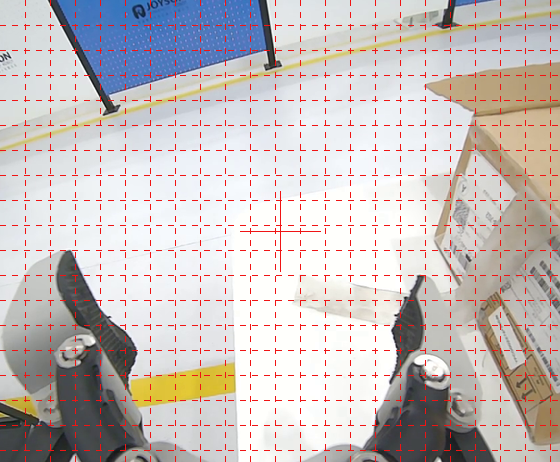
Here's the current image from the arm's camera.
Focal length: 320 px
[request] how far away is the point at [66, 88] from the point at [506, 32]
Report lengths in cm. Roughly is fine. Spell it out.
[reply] three hundred forty-eight centimetres
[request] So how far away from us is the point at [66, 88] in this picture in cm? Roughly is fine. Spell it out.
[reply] two hundred fifty-seven centimetres
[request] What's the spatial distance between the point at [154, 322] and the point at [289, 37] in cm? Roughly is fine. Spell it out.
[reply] two hundred forty-nine centimetres
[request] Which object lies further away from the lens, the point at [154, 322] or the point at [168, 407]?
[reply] the point at [154, 322]
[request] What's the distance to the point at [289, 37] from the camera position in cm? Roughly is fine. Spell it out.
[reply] two hundred sixty-nine centimetres
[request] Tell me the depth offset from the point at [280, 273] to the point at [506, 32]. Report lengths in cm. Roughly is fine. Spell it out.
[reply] two hundred seventeen centimetres
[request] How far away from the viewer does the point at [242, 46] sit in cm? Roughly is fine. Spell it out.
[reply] two hundred sixty-six centimetres
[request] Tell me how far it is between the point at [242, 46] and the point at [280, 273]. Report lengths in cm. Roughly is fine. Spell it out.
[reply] two hundred seventy-four centimetres
